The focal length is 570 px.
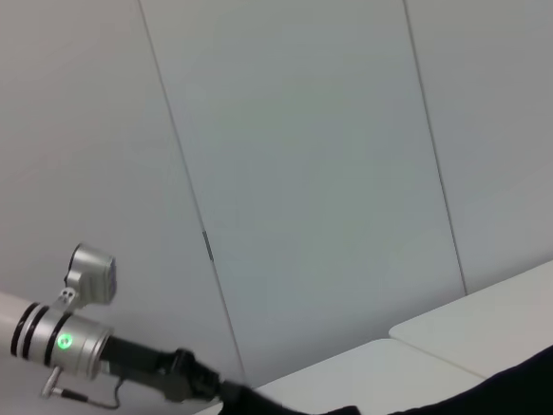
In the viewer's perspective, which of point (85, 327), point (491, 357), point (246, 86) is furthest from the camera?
point (246, 86)

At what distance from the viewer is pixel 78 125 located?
77.5cm

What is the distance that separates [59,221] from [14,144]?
0.371ft

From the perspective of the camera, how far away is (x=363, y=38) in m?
0.87

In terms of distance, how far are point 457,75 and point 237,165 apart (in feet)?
1.26

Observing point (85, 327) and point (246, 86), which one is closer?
point (85, 327)

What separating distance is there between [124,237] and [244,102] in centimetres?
25.6

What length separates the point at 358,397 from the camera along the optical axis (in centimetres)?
69.8

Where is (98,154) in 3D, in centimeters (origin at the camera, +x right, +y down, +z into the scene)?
(-24.0, -7.2, 78.5)

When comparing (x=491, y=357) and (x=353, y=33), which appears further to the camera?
(x=353, y=33)

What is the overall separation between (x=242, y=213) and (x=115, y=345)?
31.0 cm

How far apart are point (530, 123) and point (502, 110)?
6.1cm

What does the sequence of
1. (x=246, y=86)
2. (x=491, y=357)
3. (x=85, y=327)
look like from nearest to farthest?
(x=85, y=327), (x=491, y=357), (x=246, y=86)

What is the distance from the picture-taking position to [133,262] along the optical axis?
81.4 centimetres

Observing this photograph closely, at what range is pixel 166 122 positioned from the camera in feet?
2.64

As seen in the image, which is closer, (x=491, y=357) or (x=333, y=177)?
(x=491, y=357)

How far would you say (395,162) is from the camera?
0.90m

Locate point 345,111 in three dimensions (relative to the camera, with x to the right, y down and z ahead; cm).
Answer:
(10.5, -14.6, 87.4)

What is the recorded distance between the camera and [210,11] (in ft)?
2.64

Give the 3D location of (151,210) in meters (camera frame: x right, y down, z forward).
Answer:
(-0.175, 0.004, 0.813)

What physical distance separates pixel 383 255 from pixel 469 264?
0.16 m

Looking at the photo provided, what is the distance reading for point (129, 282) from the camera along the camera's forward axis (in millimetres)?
815

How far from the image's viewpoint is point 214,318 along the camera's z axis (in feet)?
2.79
